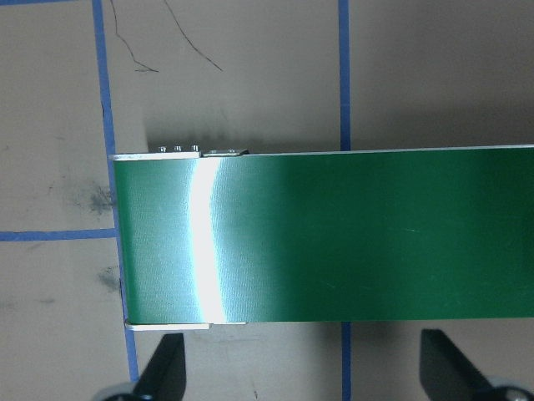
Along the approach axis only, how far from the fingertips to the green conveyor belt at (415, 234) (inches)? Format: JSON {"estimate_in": 7.0}
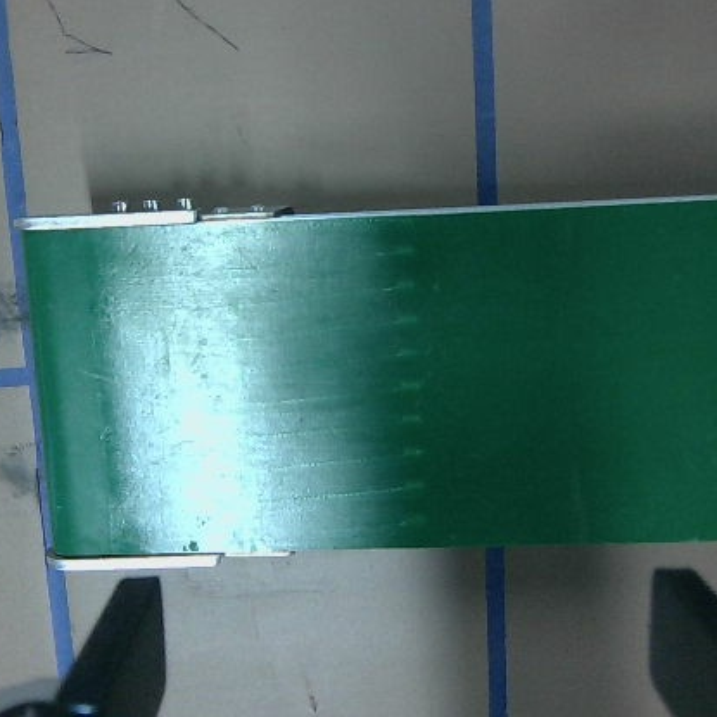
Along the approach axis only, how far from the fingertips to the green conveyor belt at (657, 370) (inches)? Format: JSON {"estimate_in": 7.4}
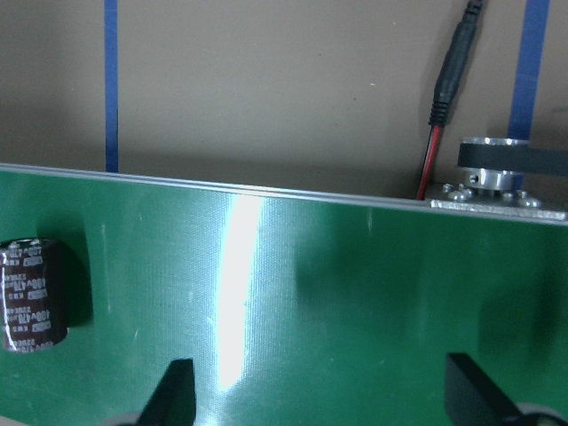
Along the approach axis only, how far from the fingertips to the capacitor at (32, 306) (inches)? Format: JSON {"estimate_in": 1.3}
